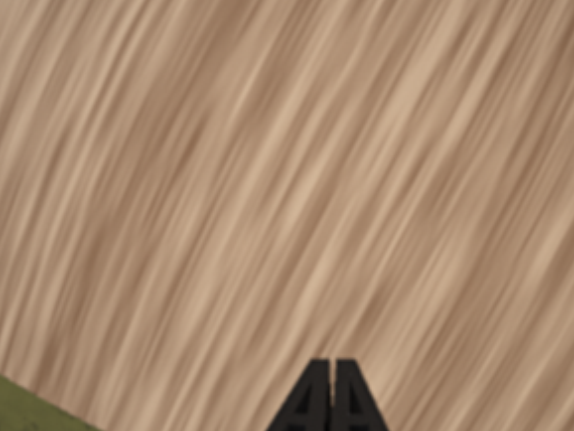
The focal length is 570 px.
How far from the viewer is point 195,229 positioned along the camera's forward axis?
185 millimetres

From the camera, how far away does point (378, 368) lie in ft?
0.62

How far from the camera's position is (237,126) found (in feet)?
0.59

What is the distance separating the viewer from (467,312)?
0.609ft

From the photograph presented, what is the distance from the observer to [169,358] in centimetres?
19.1

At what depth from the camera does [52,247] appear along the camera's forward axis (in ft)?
0.62

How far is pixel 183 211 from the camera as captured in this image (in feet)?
0.61

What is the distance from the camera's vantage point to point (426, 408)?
0.19 meters

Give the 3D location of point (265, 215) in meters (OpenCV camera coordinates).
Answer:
(-0.007, 0.000, 0.184)

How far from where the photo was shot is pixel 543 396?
0.19 m
